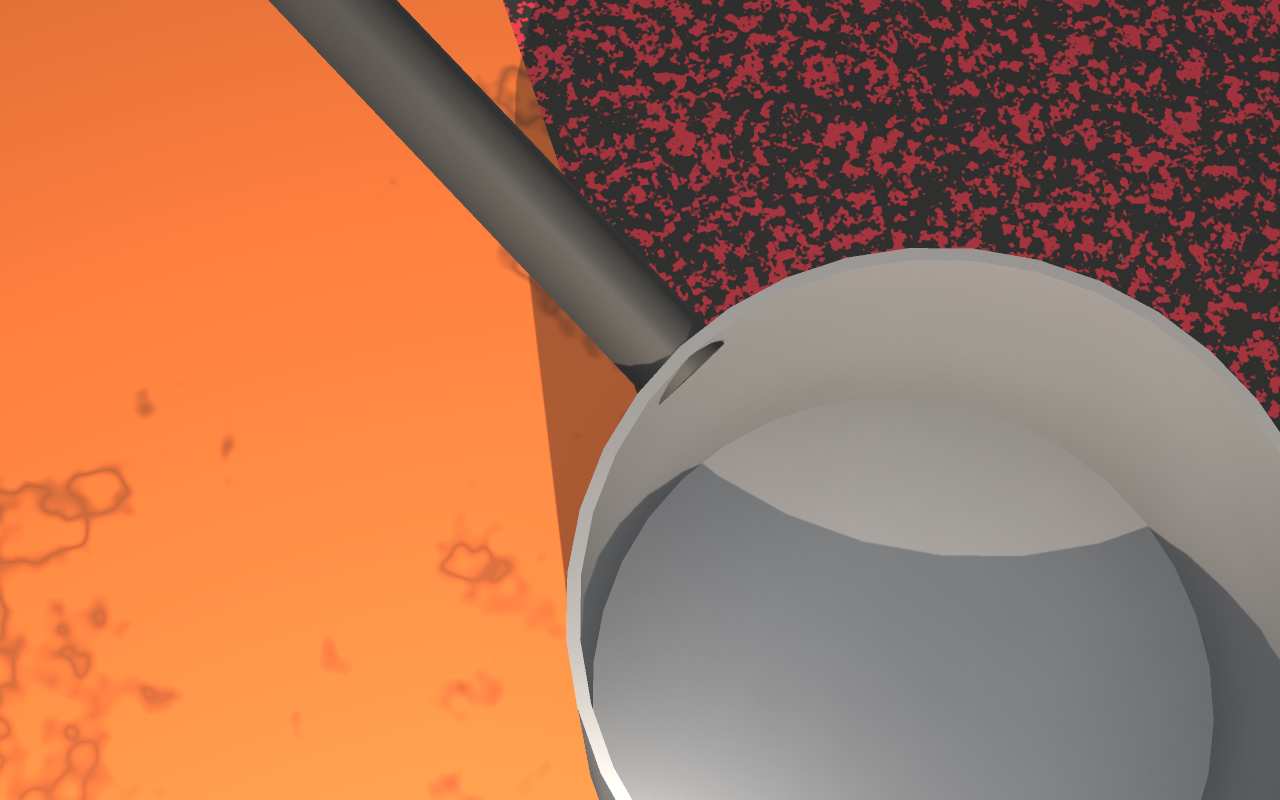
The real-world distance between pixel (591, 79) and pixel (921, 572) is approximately 16.8 centimeters.
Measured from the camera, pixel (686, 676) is 57.5 centimeters away.
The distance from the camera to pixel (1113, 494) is 59.2 centimeters.
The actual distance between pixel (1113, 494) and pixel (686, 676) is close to 12.3 centimeters.
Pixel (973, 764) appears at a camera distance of 56.9 centimeters.
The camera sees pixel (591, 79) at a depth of 63.2 centimeters.
